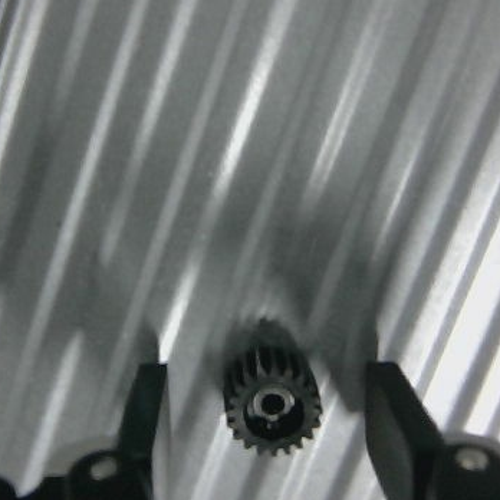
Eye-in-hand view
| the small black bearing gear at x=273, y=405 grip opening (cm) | 2.1 |
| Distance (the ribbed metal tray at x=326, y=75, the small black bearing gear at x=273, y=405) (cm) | 7.5 |
